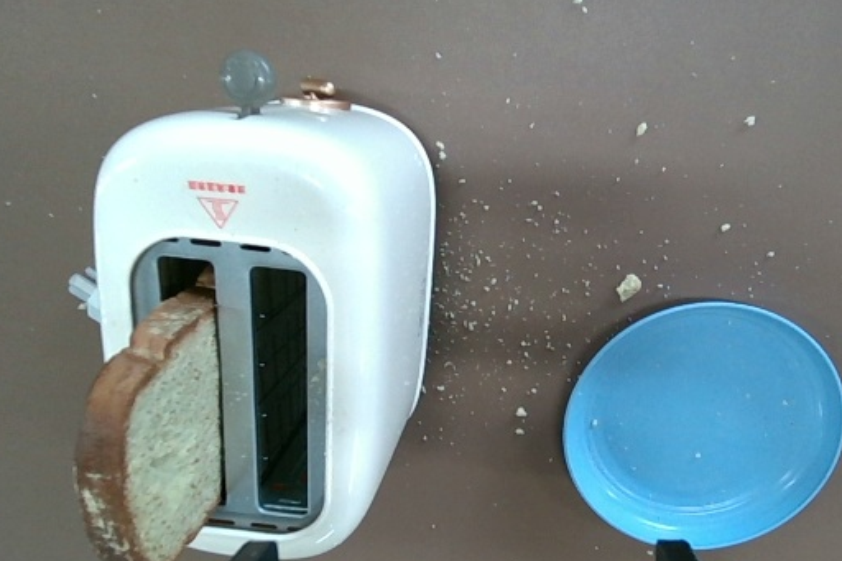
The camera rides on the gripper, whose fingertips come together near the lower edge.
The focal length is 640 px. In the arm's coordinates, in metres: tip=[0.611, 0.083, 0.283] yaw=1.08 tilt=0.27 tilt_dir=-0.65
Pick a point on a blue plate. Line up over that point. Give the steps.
Blue plate: at (704, 421)
Spot straight below the gripper: (513, 255)
Error right in the image ~ 0.139 m
Error up in the image ~ -0.126 m
Image right, in the arm's axes = (cos(yaw), sin(yaw)) = (cos(1.08), sin(1.08)) = (0.471, 0.882)
Image up, in the arm's axes = (-sin(yaw), cos(yaw)) = (-0.882, 0.471)
Move = error right * image right + error up * image up = 0.139 * (0.471, 0.882) + (-0.126) * (-0.882, 0.471) = (0.177, 0.063) m
New position = tip + move = (0.611, 0.083) + (0.177, 0.063) = (0.788, 0.146) m
Length of the move = sqrt(0.177**2 + 0.063**2) = 0.188 m
Already lined up (within 0.02 m)? 0.188 >= 0.02, so no
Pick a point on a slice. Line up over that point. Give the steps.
Slice: at (148, 466)
Spot straight below the gripper: (513, 255)
Error right in the image ~ -0.136 m
Error up in the image ~ -0.025 m
Image right, in the arm's axes = (cos(yaw), sin(yaw)) = (cos(1.08), sin(1.08)) = (0.471, 0.882)
Image up, in the arm's axes = (-sin(yaw), cos(yaw)) = (-0.882, 0.471)
Move = error right * image right + error up * image up = -0.136 * (0.471, 0.882) + (-0.025) * (-0.882, 0.471) = (-0.042, -0.132) m
New position = tip + move = (0.611, 0.083) + (-0.042, -0.132) = (0.569, -0.049) m
Length of the move = sqrt((-0.042)**2 + (-0.132)**2) = 0.139 m
Already lined up (within 0.02 m)? 0.139 >= 0.02, so no
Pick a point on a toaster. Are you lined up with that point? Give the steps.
Toaster: at (301, 194)
Spot straight below the gripper: (513, 255)
Error right in the image ~ -0.080 m
Error up in the image ~ 0.072 m
Image right, in the arm's axes = (cos(yaw), sin(yaw)) = (cos(1.08), sin(1.08)) = (0.471, 0.882)
Image up, in the arm's axes = (-sin(yaw), cos(yaw)) = (-0.882, 0.471)
Move = error right * image right + error up * image up = -0.080 * (0.471, 0.882) + 0.072 * (-0.882, 0.471) = (-0.101, -0.037) m
New position = tip + move = (0.611, 0.083) + (-0.101, -0.037) = (0.510, 0.046) m
Length of the move = sqrt((-0.101)**2 + (-0.037)**2) = 0.108 m
Lined up (within 0.02 m)? 0.108 >= 0.02, so no
